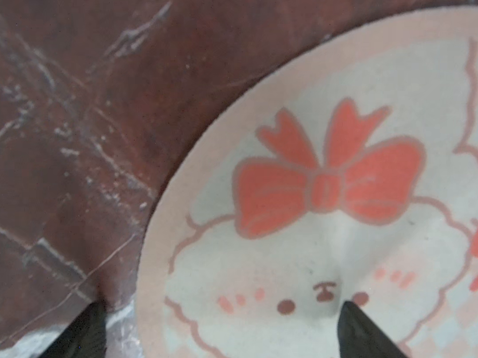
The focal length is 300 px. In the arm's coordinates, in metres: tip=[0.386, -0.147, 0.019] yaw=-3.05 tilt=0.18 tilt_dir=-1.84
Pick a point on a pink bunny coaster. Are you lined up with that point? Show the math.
Pink bunny coaster: pixel (423, 178)
Going straight down, the gripper lands at: (220, 309)
Gap right in the picture ≈ 0.059 m
Gap up in the picture ≈ 0.043 m
Picture right, in the arm's axes = (cos(yaw), sin(yaw)) = (cos(-3.05), sin(-3.05)) = (-0.996, -0.091)
Picture up, in the arm's axes = (-sin(yaw), cos(yaw)) = (0.091, -0.996)
Move = gap right * picture right + gap up * picture up = 0.059 * (-0.996, -0.091) + 0.043 * (0.091, -0.996) = (-0.055, -0.048) m
Target = tip + move = (0.386, -0.147) + (-0.055, -0.048) = (0.331, -0.195) m
Distance to move = sqrt((-0.055)^2 + (-0.048)^2) = 0.073 m
Lined up (within 0.02 m)? 0.073 >= 0.02, so no
